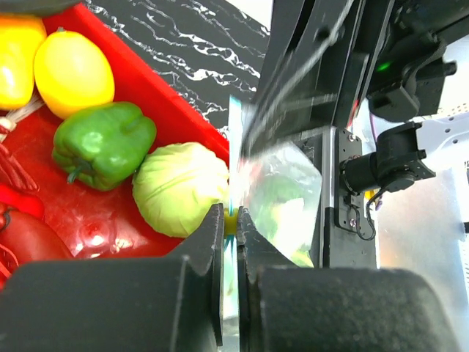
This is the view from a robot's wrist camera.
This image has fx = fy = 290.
Determine whether the green pepper must move left or right to become horizontally centred in the image. -> Right
Imagine someone sliding the cabbage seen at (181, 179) over to the green pepper. Right or left, in the image? -> Left
Is the green pepper thinner than 5 cm in width? (Y/N) -> N
